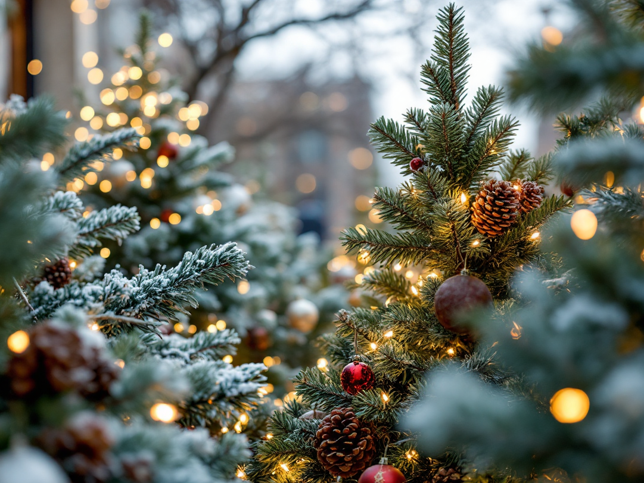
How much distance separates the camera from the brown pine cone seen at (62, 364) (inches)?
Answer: The depth is 14.0in.
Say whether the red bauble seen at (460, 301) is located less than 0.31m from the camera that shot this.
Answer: nope
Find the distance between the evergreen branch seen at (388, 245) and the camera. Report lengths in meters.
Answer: Approximately 0.547m.
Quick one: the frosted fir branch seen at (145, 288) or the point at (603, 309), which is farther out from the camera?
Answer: The farther one is the frosted fir branch seen at (145, 288).
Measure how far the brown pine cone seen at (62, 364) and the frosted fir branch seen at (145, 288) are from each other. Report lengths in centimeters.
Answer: Straight line: 15.7cm.
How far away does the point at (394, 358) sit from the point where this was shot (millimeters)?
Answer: Depth: 521mm.
